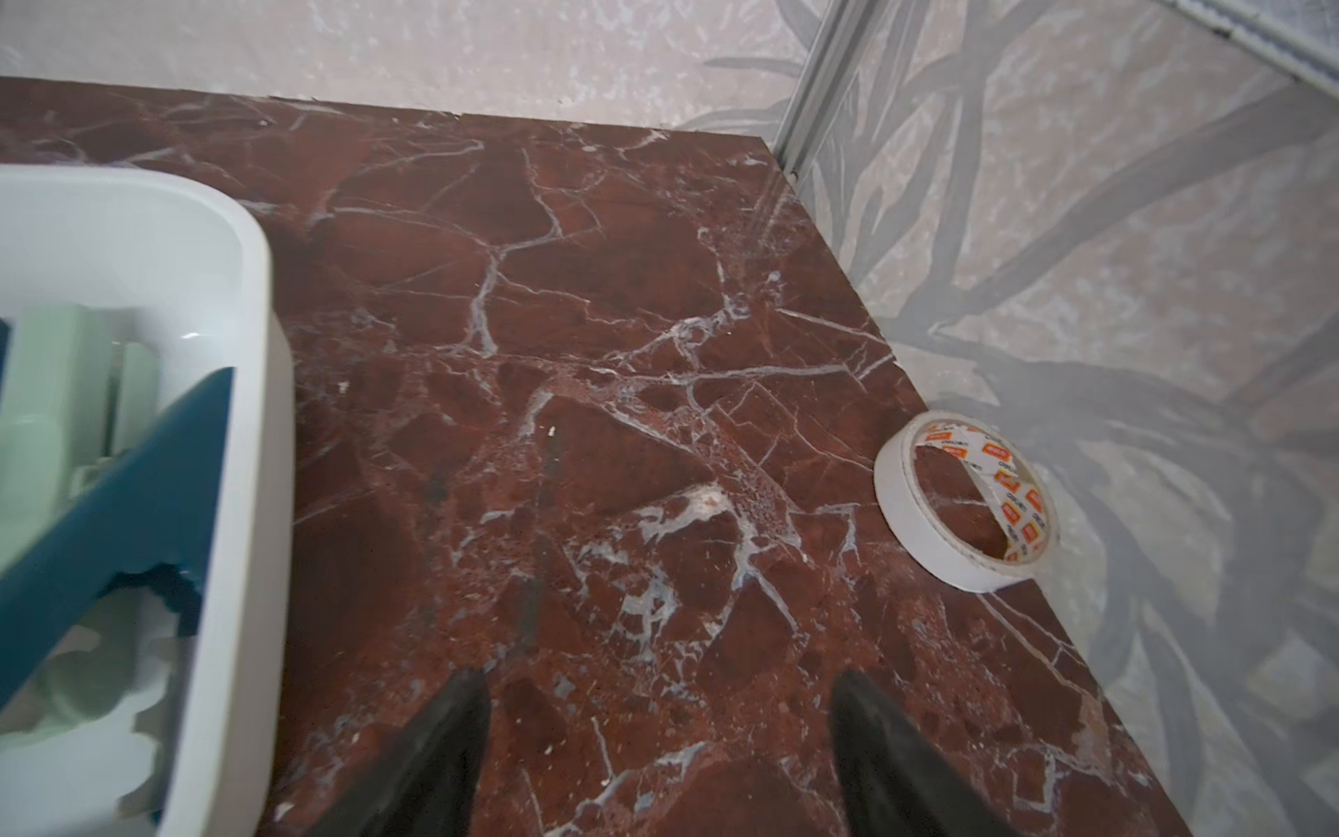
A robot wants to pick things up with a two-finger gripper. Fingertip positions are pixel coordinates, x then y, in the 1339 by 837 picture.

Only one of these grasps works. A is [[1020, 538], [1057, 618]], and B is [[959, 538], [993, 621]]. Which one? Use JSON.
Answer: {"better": "B", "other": "finger_hits_object"}

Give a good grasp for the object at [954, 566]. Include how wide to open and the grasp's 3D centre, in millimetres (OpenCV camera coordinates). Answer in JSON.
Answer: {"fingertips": [[888, 416], [924, 465]], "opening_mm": 33, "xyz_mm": [154, 11, 288]}

